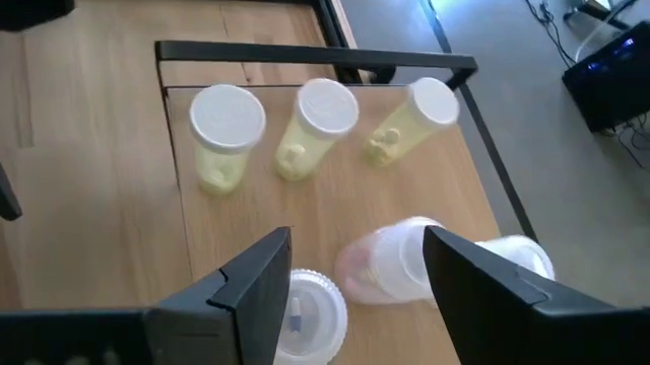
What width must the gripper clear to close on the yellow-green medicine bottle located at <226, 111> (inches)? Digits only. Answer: 0.9
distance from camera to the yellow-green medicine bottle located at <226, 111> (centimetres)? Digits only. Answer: 12.2
